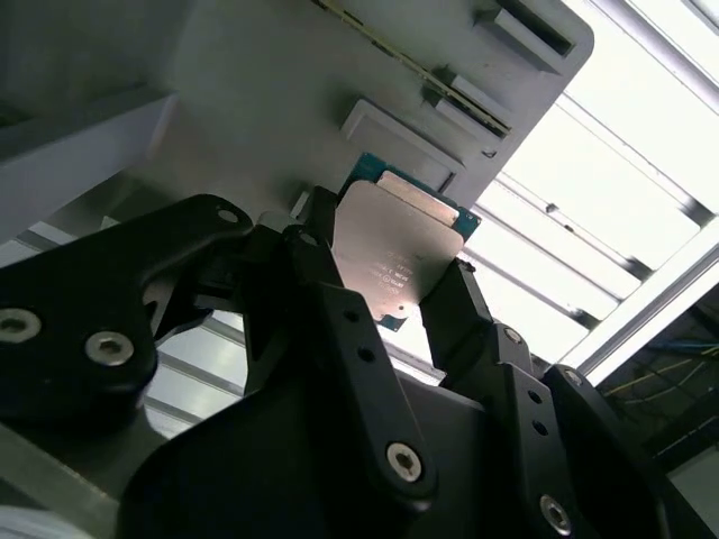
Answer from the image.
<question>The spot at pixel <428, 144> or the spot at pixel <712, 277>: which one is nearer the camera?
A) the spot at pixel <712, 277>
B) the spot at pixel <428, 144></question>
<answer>B</answer>
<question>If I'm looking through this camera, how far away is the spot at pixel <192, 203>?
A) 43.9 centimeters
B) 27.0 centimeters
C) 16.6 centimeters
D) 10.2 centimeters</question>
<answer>D</answer>
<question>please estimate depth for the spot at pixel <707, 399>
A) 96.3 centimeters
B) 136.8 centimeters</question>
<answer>B</answer>
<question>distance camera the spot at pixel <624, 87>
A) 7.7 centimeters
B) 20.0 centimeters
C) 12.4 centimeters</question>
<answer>B</answer>
